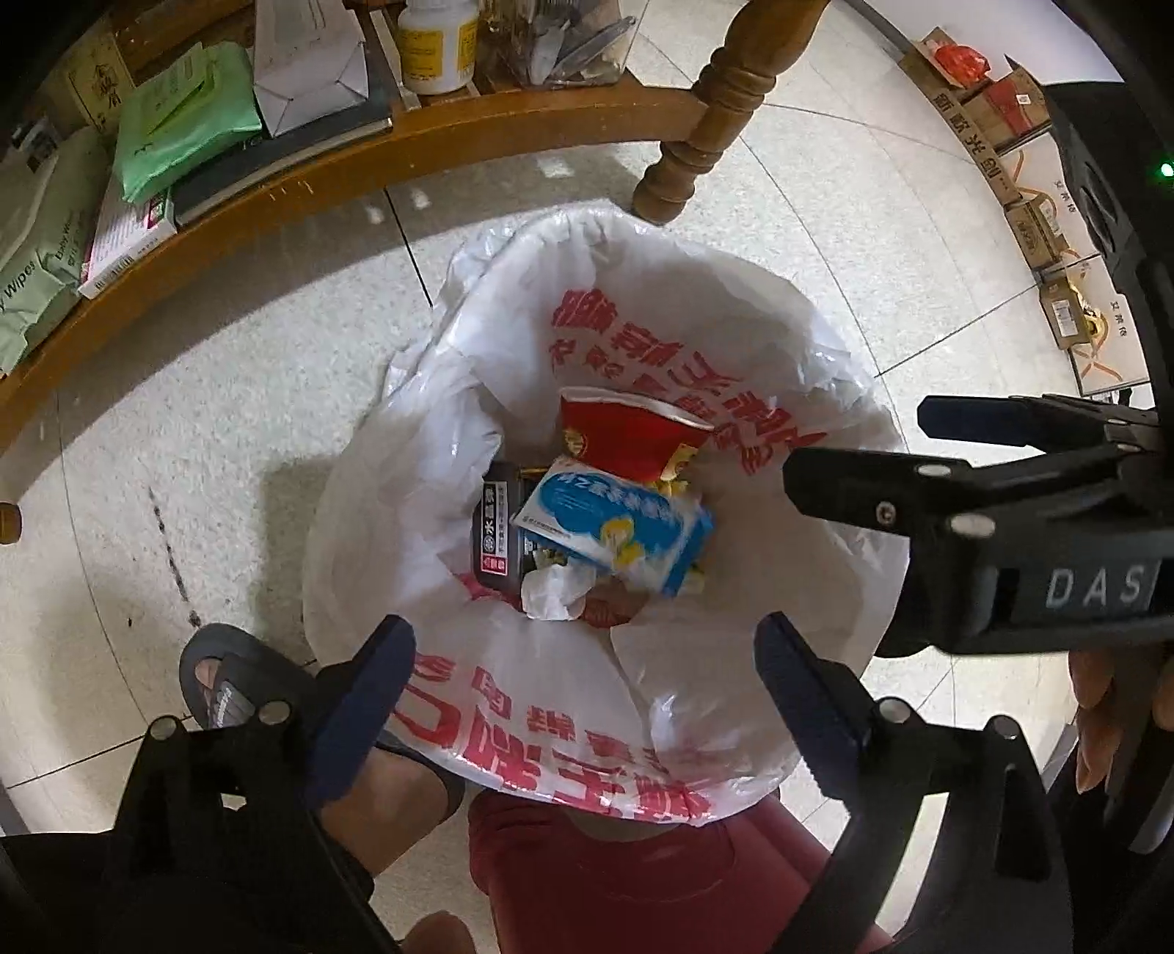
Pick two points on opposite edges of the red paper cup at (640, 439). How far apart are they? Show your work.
Physical span: about 9.8 cm
Edge pixels: (560, 414), (693, 456)
Span in the image = sqrt((693 - 560)^2 + (456 - 414)^2) = 139 px
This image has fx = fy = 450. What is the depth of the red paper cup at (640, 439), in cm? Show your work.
Distance from the camera = focal length * physical span / span in the image = 450 * 9.8 / 139 = 31.7 cm
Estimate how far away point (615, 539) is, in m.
0.292
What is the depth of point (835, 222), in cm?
50.2
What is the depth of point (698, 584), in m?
0.287
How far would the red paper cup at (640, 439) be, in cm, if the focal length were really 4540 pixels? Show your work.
Distance from the camera = focal length * physical span / span in the image = 4540 * 9.8 / 139 = 320.1 cm
